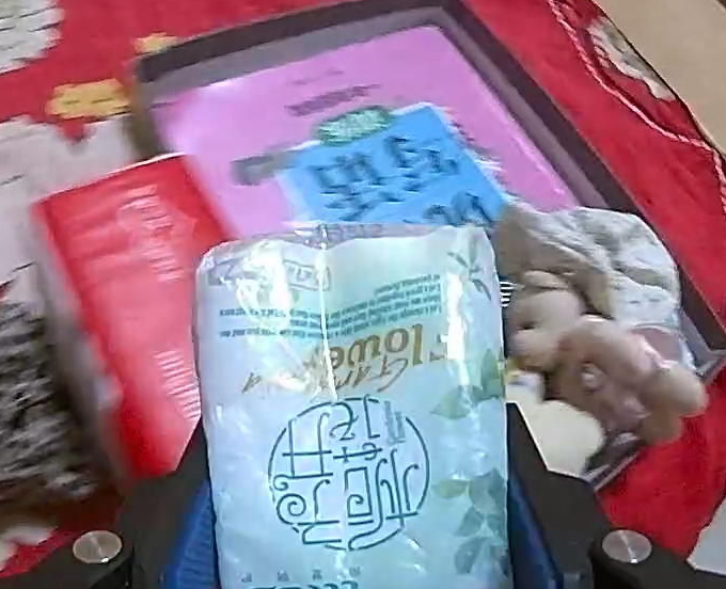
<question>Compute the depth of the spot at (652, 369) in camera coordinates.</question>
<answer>It's 26.7 centimeters away.</answer>
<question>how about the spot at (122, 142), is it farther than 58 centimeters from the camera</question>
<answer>No.</answer>
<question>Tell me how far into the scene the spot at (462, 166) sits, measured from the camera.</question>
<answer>It's about 37.8 centimeters away.</answer>
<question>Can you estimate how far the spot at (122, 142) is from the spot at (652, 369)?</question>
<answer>28.8 centimeters or so.</answer>
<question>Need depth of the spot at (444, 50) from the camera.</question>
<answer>It's roughly 41.7 centimeters from the lens.</answer>
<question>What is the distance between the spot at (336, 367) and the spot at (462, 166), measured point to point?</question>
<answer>I get 29.6 centimeters.</answer>
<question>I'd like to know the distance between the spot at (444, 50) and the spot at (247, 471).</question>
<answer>That's roughly 38.1 centimeters.</answer>
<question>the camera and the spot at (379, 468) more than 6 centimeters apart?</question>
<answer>Yes.</answer>
